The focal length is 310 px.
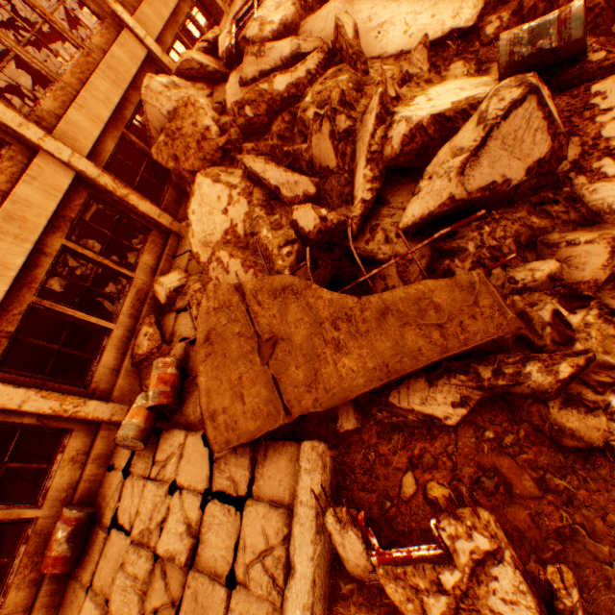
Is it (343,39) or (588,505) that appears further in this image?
(343,39)

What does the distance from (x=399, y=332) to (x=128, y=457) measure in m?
6.03

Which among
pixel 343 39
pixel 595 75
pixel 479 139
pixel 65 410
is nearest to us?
pixel 479 139

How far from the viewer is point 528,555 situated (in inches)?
100

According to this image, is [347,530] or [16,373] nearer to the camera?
[347,530]

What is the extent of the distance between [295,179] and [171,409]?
4767 mm

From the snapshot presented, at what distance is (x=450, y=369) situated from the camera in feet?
11.2

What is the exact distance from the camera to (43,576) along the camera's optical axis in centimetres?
545

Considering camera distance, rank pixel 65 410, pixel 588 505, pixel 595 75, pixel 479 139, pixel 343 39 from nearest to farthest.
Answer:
pixel 588 505 → pixel 479 139 → pixel 595 75 → pixel 343 39 → pixel 65 410

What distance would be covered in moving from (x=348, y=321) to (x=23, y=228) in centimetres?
676

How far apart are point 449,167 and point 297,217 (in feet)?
6.47

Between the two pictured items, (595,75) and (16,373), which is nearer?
(595,75)

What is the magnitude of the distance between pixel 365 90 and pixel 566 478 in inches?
236

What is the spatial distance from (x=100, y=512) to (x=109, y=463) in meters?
0.88

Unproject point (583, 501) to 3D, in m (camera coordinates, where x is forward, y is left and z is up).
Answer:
(2.67, -2.40, -1.68)

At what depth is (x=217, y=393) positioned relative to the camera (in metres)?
4.05

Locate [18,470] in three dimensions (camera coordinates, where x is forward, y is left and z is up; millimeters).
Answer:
(8359, 7850, -4428)

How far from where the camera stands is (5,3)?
31.8 ft

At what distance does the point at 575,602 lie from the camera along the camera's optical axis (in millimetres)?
1946

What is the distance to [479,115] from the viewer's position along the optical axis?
3.02m

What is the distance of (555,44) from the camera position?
11.4 feet

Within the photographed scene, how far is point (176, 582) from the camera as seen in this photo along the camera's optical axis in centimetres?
416

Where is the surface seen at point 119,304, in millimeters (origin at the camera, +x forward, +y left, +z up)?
(7340, 4484, 80)
